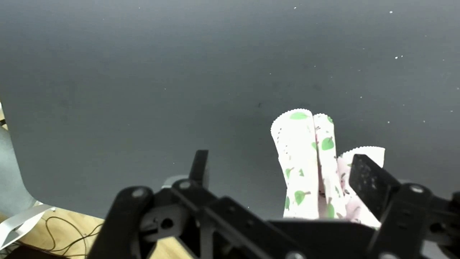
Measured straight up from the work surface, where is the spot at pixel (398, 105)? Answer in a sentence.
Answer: The spot at pixel (398, 105) is 0.0 in above the work surface.
